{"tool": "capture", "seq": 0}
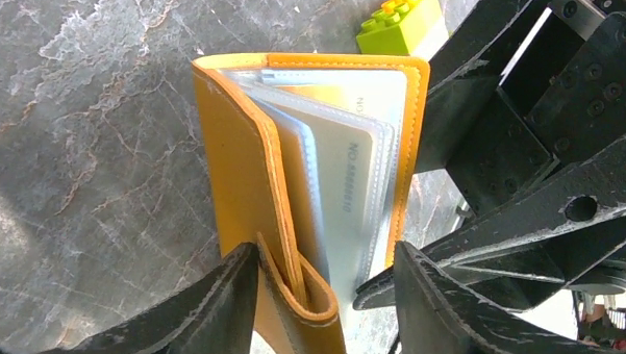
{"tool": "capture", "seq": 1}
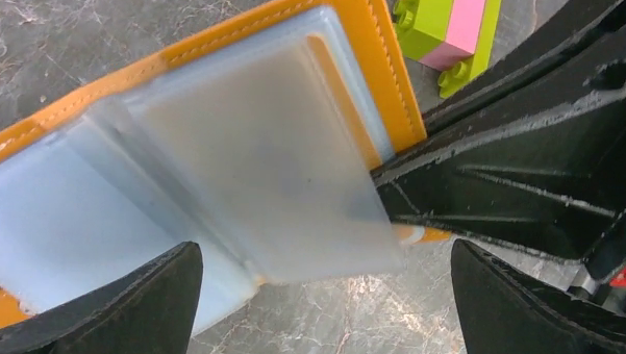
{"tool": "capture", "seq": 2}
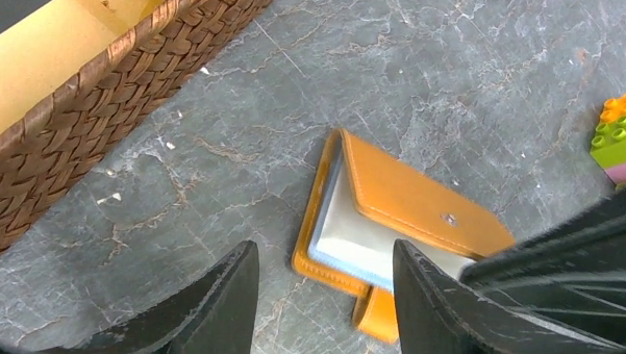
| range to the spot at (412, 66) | 28.1cm |
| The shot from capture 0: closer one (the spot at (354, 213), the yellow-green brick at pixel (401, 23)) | the spot at (354, 213) |
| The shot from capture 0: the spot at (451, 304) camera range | 8.9cm |
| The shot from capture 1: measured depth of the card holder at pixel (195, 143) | 12.8cm |
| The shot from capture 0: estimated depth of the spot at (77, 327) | 14.7cm |
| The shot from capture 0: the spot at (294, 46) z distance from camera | 23.7cm |
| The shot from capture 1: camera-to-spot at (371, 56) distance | 11.6cm |
